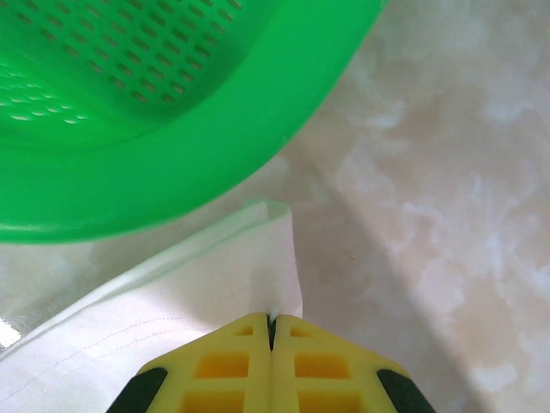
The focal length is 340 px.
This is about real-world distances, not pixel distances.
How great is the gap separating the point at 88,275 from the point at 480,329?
19.5 cm

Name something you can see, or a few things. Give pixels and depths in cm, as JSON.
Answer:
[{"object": "green basket", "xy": [172, 129], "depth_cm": 6.6}, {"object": "white t-shirt", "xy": [172, 318], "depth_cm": 14.1}]

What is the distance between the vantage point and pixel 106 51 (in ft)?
0.477

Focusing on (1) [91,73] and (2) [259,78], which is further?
(1) [91,73]

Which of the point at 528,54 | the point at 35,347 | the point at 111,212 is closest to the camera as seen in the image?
the point at 111,212

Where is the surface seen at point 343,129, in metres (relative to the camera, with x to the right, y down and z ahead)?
(0.035, -0.038, 0.162)

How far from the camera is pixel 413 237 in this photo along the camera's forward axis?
0.167m

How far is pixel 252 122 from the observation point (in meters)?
0.064

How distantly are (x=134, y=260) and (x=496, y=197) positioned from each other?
0.592 feet

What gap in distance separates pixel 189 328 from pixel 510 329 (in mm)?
163

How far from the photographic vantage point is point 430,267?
16.8 centimetres

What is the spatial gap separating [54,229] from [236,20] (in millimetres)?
128

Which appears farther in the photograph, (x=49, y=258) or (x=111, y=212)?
(x=49, y=258)

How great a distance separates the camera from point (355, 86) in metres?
0.162

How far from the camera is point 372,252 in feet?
0.543

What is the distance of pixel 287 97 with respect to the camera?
6.4 cm

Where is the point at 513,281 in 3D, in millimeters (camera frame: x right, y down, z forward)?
(126, 37, 173)

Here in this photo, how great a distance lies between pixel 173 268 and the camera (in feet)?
0.469
